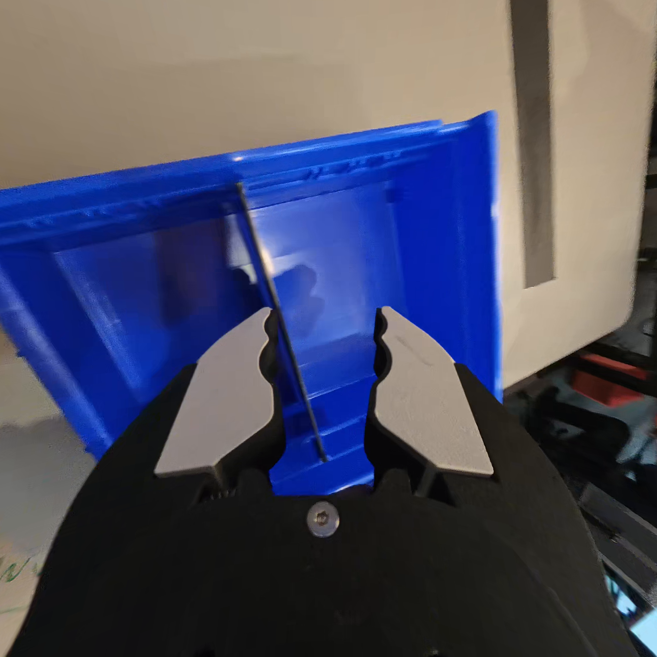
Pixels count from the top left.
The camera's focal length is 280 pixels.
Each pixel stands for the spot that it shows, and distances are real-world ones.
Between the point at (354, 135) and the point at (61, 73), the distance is 19cm.
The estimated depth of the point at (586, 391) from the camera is 213cm.
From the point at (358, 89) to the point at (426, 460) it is 27cm.
